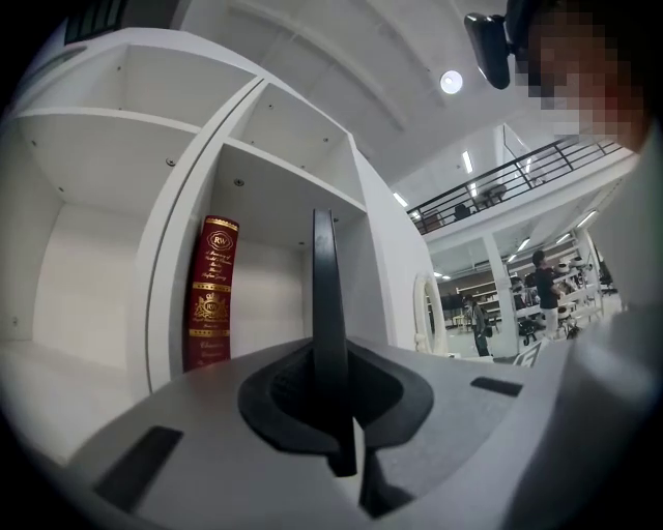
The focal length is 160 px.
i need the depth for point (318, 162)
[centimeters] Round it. 47 cm.
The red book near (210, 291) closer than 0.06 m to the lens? No.
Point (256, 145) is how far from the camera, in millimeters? 381 mm.
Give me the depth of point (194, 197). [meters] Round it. 0.10 m.
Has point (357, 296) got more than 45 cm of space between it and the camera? No.
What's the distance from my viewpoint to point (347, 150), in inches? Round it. 15 in.
